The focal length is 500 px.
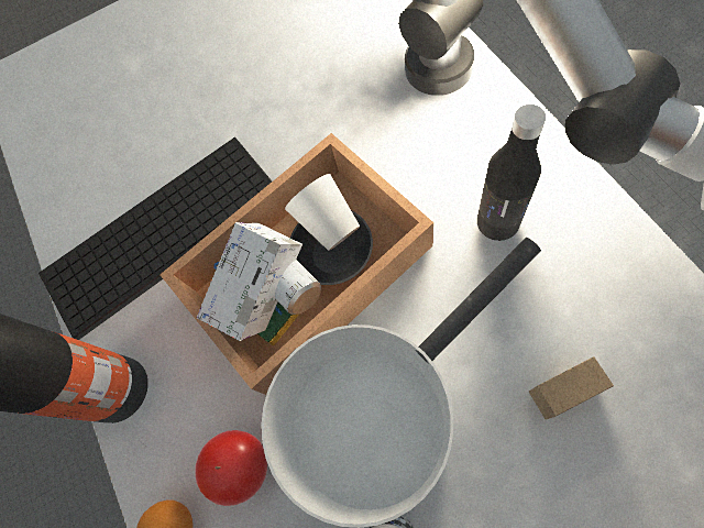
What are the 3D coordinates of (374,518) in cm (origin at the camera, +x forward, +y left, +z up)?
(49.9, -2.3, -25.7)

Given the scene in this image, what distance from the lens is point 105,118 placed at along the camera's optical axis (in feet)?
2.829

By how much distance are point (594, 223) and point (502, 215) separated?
0.158m

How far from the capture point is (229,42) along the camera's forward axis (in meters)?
0.888

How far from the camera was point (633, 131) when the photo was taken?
1.633 feet

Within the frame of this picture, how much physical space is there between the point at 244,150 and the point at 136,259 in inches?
9.06

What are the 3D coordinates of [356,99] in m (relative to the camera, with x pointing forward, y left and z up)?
(0.804, -0.008, 0.267)

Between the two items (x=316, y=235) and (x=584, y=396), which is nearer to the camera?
(x=584, y=396)

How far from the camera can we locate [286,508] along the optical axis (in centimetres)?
59.6

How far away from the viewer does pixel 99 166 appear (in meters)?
0.825

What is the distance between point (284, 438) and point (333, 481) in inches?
3.22

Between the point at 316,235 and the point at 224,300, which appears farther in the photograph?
the point at 316,235

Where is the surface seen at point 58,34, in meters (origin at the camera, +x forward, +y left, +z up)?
(0.955, 0.556, 0.435)

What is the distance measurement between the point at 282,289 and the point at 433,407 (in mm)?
237

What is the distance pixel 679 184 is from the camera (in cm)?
140.5

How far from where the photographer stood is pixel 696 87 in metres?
1.511

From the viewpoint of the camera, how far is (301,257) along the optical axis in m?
0.694

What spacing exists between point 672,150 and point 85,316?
77.1cm

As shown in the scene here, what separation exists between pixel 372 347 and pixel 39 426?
124.1cm

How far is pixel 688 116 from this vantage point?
20.19 inches
